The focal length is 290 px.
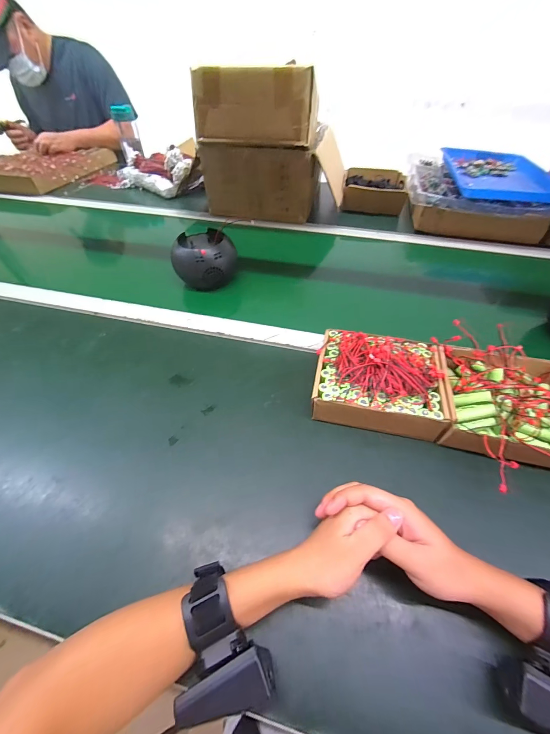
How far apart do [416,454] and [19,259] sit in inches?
65.49

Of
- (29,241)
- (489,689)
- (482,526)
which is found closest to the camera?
(489,689)

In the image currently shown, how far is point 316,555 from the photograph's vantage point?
0.822ft

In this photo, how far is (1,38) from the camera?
967 mm

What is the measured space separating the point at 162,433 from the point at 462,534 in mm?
392

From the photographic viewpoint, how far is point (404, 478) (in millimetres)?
369

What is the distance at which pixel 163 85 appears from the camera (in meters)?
1.291

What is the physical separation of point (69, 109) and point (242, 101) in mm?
1016

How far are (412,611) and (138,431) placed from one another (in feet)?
1.189

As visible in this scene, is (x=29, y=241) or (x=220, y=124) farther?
(x=29, y=241)

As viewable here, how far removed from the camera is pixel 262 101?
0.632 m

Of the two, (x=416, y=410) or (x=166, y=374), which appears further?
(x=166, y=374)

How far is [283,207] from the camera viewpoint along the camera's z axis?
78.1cm

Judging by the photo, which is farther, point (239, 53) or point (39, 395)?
point (239, 53)

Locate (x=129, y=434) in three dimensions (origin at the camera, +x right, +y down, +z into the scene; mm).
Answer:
(-194, 89, 394)

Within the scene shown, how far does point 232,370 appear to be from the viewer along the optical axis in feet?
1.507

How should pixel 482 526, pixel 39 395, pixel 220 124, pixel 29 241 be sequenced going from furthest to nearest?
pixel 29 241 → pixel 220 124 → pixel 39 395 → pixel 482 526

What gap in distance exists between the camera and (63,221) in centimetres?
133.9

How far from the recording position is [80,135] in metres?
1.120

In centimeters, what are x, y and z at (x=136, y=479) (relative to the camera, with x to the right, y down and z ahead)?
(-16.7, 13.5, 35.8)

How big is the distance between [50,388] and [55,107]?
1.409 metres

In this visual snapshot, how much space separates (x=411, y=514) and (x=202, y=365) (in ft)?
1.134

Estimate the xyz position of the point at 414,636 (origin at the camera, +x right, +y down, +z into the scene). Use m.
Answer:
(0.125, 0.239, 0.261)
